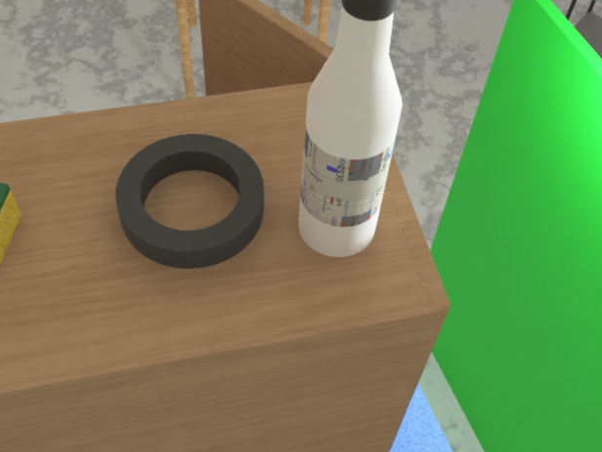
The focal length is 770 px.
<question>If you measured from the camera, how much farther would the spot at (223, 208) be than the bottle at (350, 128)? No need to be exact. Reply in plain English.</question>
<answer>It's 5 inches farther away.</answer>
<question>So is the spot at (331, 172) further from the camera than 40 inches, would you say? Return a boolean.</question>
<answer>False</answer>
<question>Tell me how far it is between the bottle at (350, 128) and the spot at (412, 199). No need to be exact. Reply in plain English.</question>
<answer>Around 68 inches, point to point.</answer>
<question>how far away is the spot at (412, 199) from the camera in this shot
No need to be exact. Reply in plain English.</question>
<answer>Around 86 inches.</answer>
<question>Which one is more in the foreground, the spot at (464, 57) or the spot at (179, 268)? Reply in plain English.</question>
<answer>The spot at (179, 268), by the look of it.</answer>
